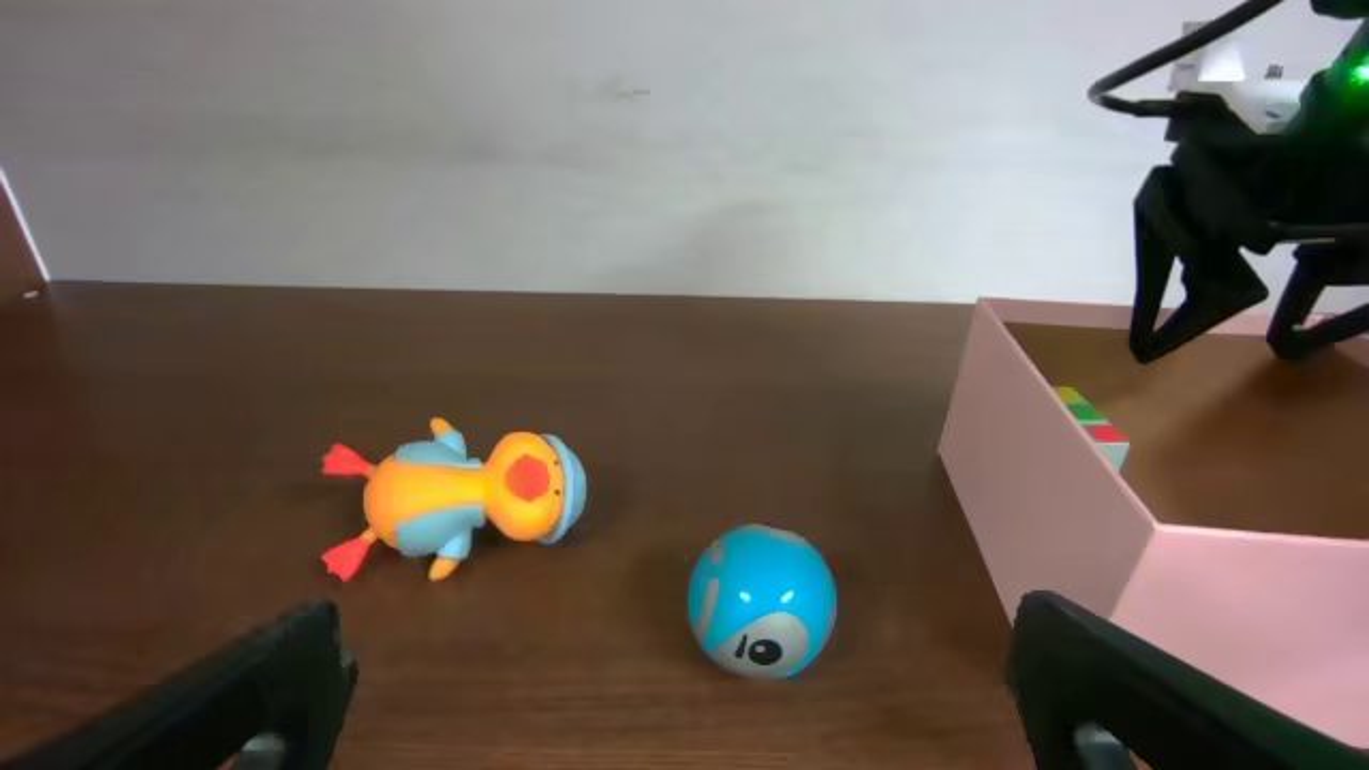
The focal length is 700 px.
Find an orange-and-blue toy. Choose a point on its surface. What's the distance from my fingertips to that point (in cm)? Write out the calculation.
Where the fingertips would meet: at (680, 632), depth ~ 9.5 cm
Orange-and-blue toy: at (435, 490), depth ~ 31.1 cm
Forward = object depth - fingertip depth = 31.1 - 9.5 = 21.6 cm
Right of the fingertips ~ -11.2 cm
Down from the fingertips ~ 1.3 cm
Total distance = sqrt(forward**2 + right**2 + down**2) = sqrt(21.6**2 + (-11.2)**2 + 1.3**2) = 24.4 cm
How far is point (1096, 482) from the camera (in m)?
0.245
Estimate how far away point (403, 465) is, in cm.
31.6
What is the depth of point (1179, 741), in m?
0.064
